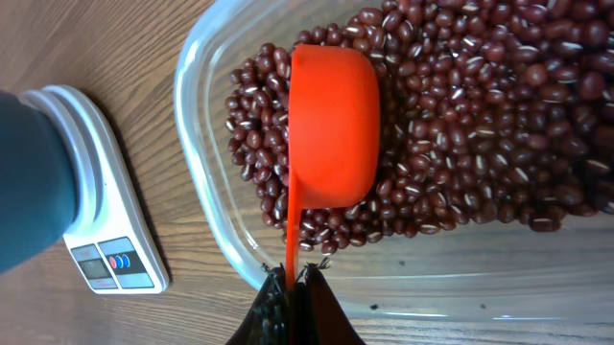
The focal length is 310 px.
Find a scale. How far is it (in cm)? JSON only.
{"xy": [107, 236], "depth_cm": 29.7}
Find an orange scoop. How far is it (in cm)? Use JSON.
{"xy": [333, 144], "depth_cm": 9.7}
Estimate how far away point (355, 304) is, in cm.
19.2
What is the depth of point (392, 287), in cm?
17.6
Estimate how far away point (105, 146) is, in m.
0.271
